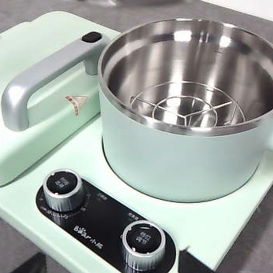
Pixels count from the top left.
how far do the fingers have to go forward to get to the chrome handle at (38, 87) 21.4 cm
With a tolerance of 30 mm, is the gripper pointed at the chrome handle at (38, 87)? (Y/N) N
